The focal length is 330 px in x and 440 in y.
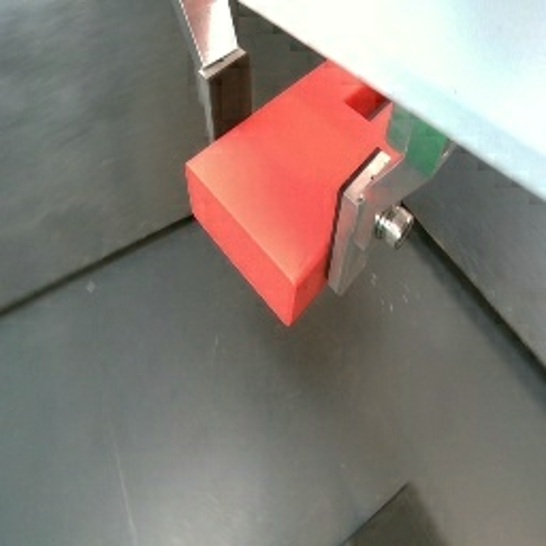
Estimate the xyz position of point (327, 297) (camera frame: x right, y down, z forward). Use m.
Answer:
(0.045, 0.014, 0.247)

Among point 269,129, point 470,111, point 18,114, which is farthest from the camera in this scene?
point 18,114

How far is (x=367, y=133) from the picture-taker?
157 millimetres

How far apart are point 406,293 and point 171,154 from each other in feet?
0.653

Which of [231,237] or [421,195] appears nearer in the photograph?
[231,237]

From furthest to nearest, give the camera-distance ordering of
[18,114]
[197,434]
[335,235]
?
[18,114]
[197,434]
[335,235]

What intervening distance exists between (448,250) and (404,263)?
3.2cm

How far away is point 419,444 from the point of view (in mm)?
198

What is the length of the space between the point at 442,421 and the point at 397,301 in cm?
6.7

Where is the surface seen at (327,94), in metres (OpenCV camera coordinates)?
(0.031, -0.069, 0.170)

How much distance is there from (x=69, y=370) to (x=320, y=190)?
195 mm

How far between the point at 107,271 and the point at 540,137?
0.884ft

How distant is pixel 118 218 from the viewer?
25.9cm

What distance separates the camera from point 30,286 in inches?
9.65

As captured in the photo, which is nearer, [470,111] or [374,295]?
[470,111]

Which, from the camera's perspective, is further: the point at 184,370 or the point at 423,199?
the point at 423,199

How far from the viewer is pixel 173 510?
7.30 inches

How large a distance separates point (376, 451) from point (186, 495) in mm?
112

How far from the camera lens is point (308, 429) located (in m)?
0.204

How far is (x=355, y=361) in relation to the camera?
0.733 ft

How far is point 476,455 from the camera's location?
194mm

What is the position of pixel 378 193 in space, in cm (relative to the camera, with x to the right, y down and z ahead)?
(3.7, -2.0, 10.9)

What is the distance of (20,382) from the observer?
222 mm
